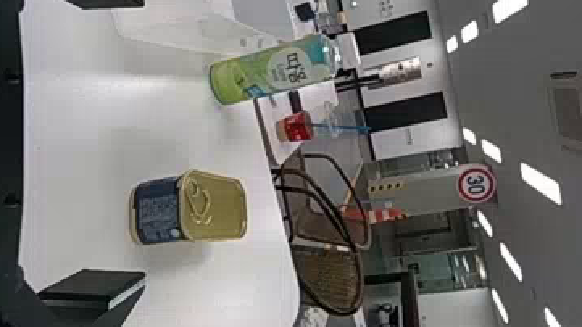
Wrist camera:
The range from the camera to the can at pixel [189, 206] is 26 cm.
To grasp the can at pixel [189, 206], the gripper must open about 5 cm.
